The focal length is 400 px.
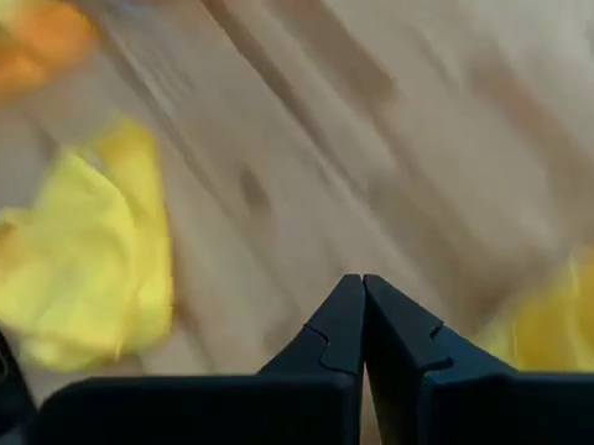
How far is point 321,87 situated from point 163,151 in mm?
151

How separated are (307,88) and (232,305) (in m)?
0.20

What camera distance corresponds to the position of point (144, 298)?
31.3 centimetres

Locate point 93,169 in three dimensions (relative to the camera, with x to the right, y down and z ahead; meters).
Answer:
(-0.169, -0.044, 0.348)

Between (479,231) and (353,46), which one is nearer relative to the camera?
(479,231)

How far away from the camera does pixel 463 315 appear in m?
0.29

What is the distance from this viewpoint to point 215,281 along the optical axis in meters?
0.34

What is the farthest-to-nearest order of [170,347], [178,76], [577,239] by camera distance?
[178,76] → [170,347] → [577,239]

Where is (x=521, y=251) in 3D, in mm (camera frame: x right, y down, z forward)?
(170, 22, 291)

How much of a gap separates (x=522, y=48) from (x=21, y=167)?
46.4cm

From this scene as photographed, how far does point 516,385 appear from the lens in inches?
1.36

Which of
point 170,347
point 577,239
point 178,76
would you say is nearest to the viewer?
point 577,239

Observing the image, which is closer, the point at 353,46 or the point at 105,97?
the point at 353,46

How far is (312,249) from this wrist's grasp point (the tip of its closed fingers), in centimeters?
21.7

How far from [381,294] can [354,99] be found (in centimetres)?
28.2

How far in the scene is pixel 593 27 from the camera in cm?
31.1

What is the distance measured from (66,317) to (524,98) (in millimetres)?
388

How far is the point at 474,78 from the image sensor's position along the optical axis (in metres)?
0.32

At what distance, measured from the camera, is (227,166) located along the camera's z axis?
35.4 centimetres

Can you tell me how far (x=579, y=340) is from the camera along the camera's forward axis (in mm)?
202

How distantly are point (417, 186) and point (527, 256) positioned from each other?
9.9 cm

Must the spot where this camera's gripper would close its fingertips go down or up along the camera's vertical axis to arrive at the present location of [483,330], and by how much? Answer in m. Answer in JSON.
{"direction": "down", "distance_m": 0.061}

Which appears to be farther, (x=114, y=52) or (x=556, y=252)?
(x=114, y=52)

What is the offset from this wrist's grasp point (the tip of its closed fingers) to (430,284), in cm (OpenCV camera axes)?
(8.3, 2.9, 19.3)

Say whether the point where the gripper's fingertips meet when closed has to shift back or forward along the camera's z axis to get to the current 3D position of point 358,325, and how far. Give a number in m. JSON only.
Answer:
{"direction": "back", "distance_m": 0.034}

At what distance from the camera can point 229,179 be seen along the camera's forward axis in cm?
35.2

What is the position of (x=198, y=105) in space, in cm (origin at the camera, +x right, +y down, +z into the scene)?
(-8.8, -10.6, 37.1)
